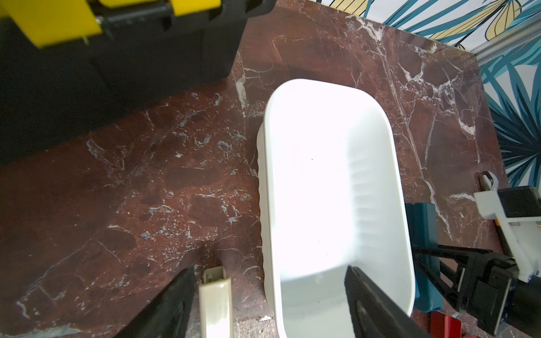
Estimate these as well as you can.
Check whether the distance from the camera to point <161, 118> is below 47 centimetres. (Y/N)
Y
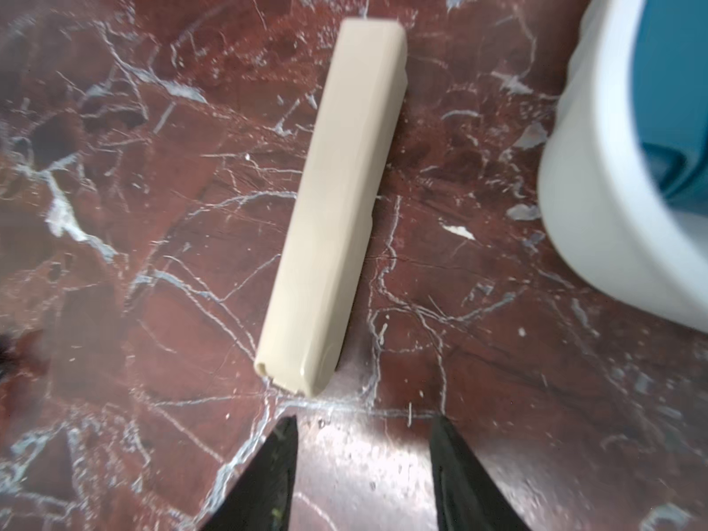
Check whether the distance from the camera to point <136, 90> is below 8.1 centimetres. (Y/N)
N
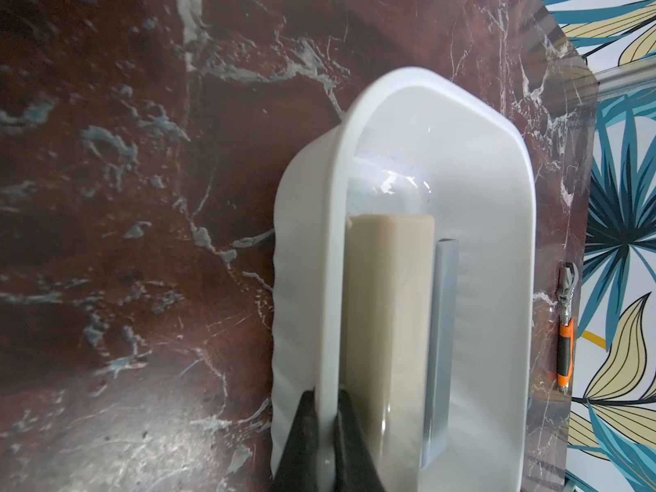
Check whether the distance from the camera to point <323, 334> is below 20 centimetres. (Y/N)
Y
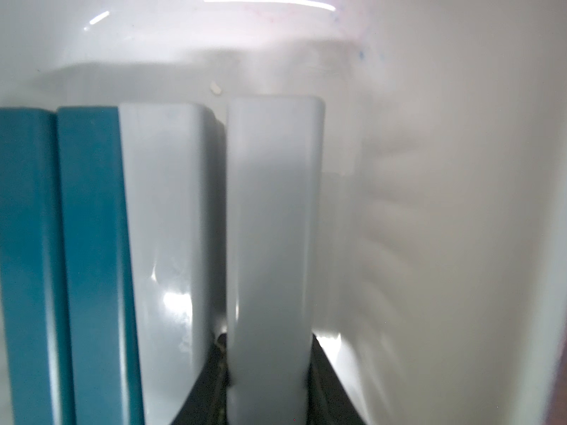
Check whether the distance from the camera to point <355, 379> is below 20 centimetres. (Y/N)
Y
